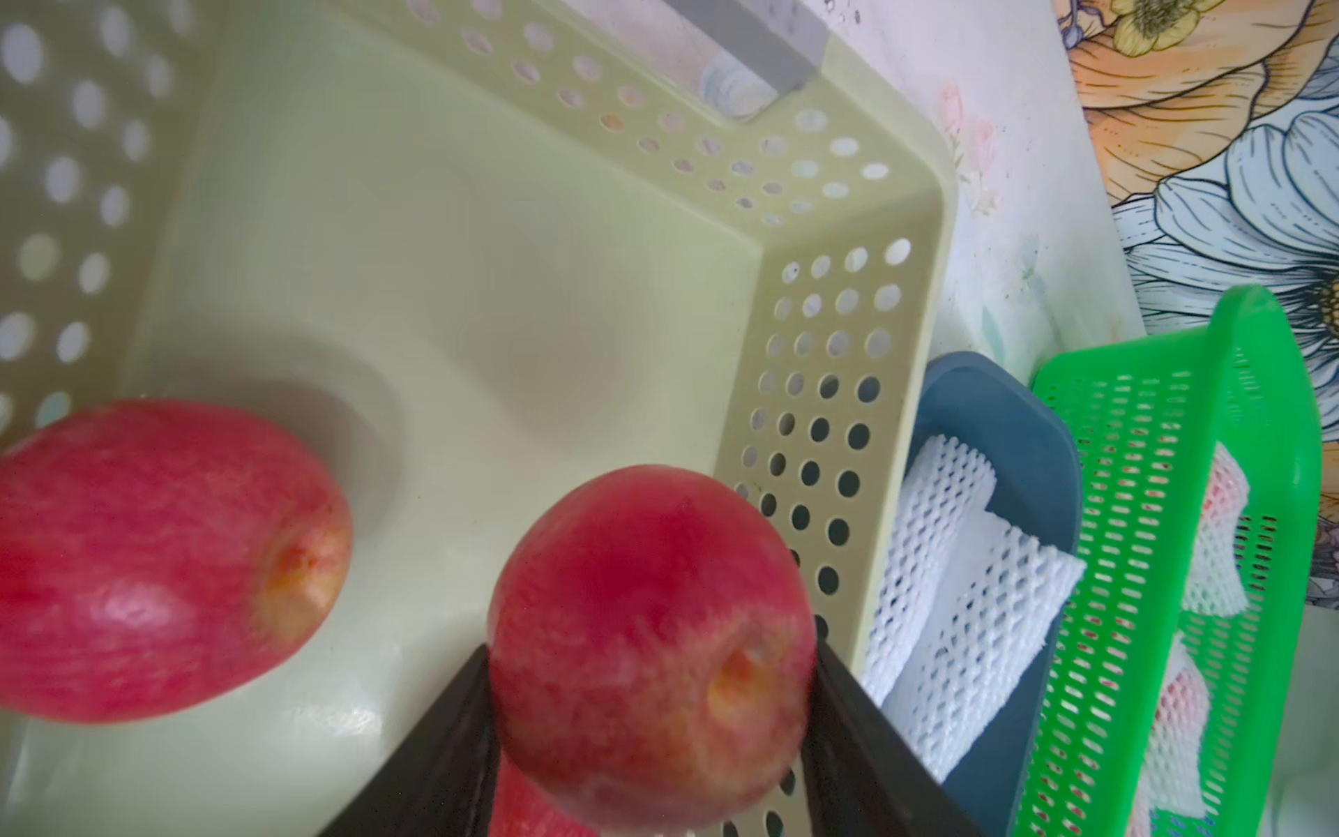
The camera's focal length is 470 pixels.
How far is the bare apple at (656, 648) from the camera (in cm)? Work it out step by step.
True span ≈ 5.5 cm
Edges: (488, 654), (816, 644)
Span in the image = √((816 - 488)² + (654 - 644)²) = 328 px
Depth = focal length × true span / span in the image = 470 × 5.5 / 328 = 7.9 cm
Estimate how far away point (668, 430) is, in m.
0.20
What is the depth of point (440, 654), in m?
0.16
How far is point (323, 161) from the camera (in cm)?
13.8
